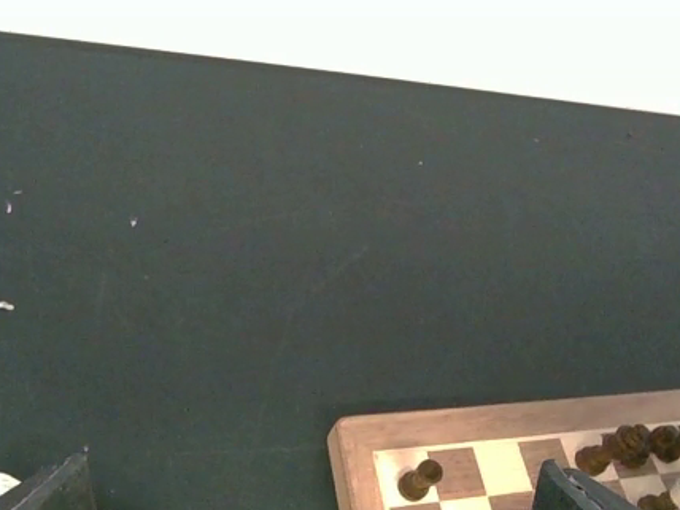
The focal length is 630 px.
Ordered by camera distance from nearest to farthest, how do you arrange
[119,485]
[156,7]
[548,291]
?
1. [119,485]
2. [548,291]
3. [156,7]

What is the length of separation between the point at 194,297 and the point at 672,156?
0.510 m

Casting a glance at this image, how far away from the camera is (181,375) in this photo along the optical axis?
38.4 centimetres

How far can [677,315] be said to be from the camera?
1.693ft

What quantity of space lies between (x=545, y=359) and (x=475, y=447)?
113mm

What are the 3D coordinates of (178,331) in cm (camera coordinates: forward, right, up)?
(40.2, -10.6, -5.0)

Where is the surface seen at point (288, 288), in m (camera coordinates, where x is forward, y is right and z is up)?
(0.443, -0.037, -0.024)

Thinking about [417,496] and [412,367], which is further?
[412,367]

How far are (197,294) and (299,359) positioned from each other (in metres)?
0.083

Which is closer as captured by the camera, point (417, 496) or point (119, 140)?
point (417, 496)

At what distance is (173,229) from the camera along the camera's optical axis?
0.451 metres

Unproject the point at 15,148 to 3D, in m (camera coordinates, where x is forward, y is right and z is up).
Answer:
(0.462, -0.246, 0.081)

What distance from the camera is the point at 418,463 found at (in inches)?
13.02

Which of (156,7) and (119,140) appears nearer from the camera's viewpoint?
(119,140)

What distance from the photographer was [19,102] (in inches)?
19.36

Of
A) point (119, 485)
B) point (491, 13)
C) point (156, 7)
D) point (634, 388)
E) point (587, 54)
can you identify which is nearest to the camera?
point (119, 485)

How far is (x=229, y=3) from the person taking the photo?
0.564 m

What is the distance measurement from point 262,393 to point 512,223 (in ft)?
0.879

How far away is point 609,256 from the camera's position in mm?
538

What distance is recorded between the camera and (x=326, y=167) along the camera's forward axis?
0.523m

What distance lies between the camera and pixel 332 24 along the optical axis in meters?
0.590

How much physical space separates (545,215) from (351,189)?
17.4cm

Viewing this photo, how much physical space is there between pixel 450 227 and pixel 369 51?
21.2cm
